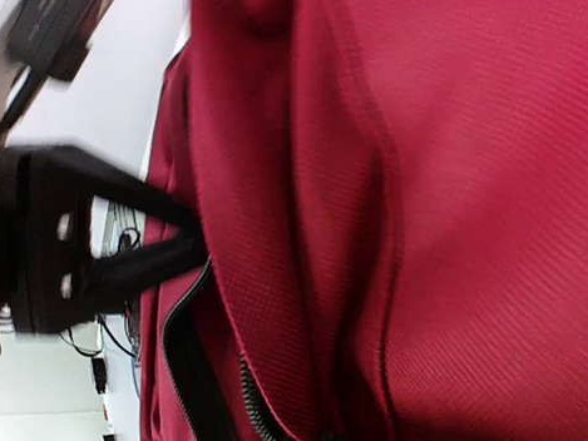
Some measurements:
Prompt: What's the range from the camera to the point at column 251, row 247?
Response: 0.120 m

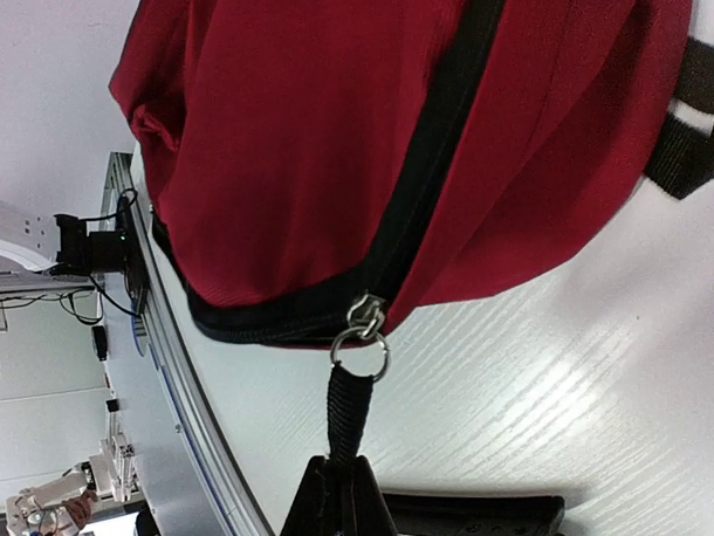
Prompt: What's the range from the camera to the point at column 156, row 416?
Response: 0.524 m

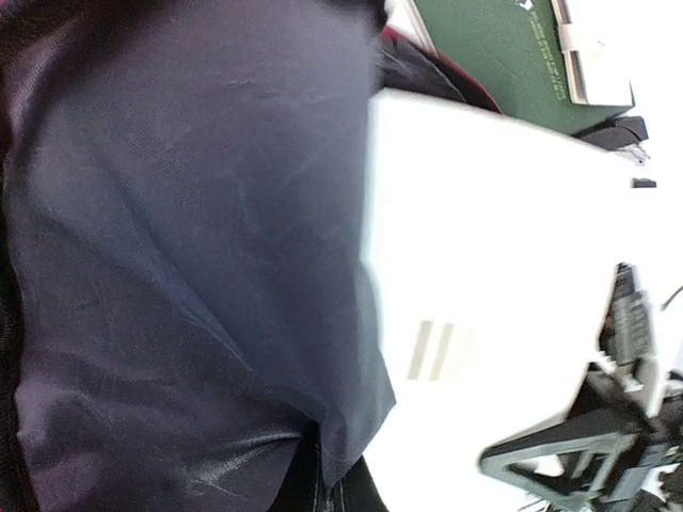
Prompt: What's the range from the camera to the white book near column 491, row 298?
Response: 0.145 m

